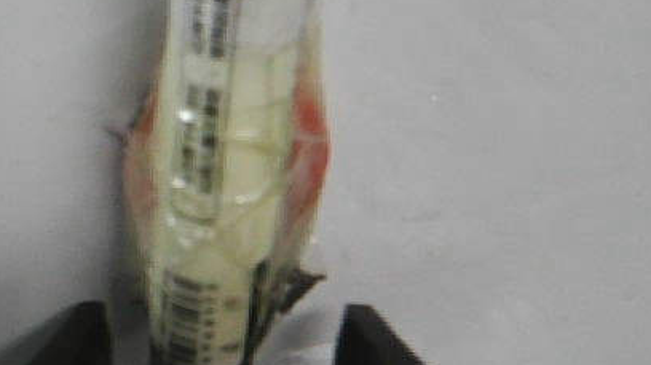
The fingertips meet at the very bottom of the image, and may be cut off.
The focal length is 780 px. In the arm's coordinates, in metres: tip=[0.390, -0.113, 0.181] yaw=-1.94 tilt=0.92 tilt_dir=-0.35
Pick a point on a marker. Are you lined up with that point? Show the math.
Marker: pixel (228, 144)
Going straight down, the gripper lands at: (221, 360)
Gap right in the picture ~ 0.000 m
Gap up in the picture ~ 0.014 m
Picture right, in the arm's axes = (cos(yaw), sin(yaw)) = (cos(-1.94), sin(-1.94)) = (-0.361, -0.933)
Picture up, in the arm's axes = (-sin(yaw), cos(yaw)) = (0.933, -0.361)
Move = gap right * picture right + gap up * picture up = 0.000 * (-0.361, -0.933) + 0.014 * (0.933, -0.361) = (0.013, -0.005) m
Goal = tip + move = (0.390, -0.113) + (0.013, -0.005) = (0.403, -0.118) m
Distance to move = sqrt(0.013**2 + (-0.005)**2) = 0.014 m
Lined up (within 0.02 m)? 0.014 < 0.02, so yes
